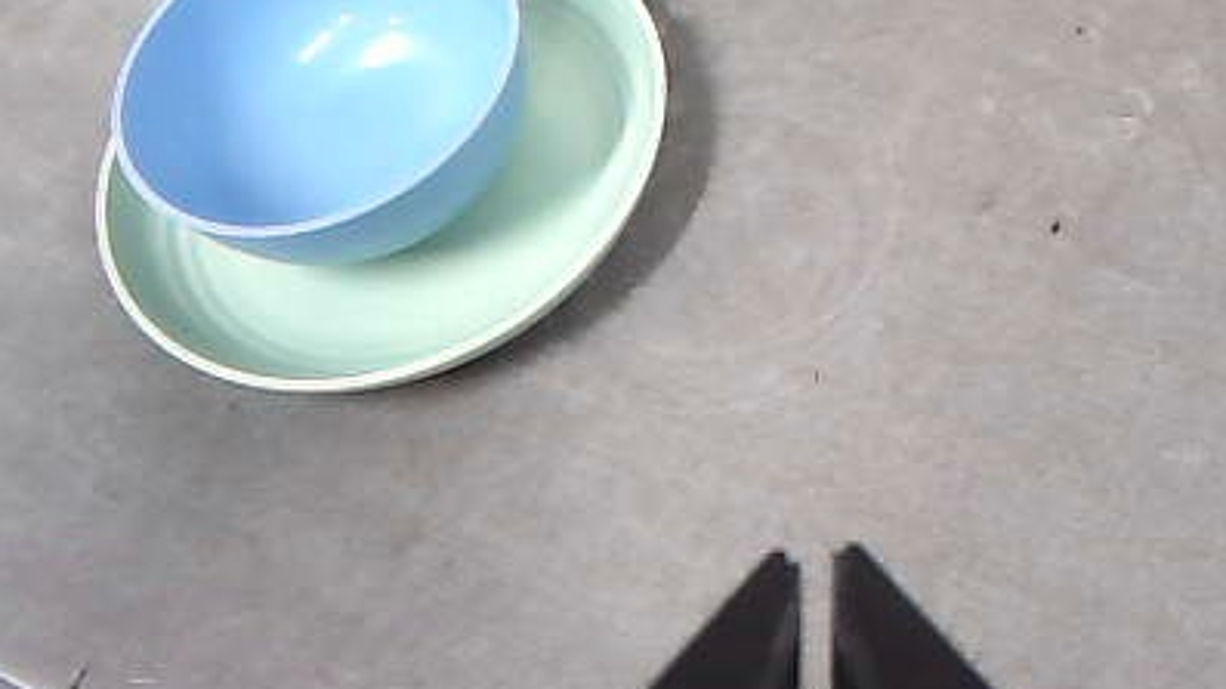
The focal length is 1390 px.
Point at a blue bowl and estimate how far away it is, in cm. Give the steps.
Pixel: (322, 94)
Endpoints: (118, 83), (520, 83)
Size in pixels = 520 - 118 = 402 px
Physical size: about 13.7 cm
Depth = focal length * physical size / size in pixels = 1390 * 13.7 / 402 = 47.4 cm
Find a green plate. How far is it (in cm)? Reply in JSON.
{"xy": [322, 329], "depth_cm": 47.0}
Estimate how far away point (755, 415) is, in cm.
43.1
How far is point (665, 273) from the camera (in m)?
0.46
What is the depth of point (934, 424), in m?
0.42
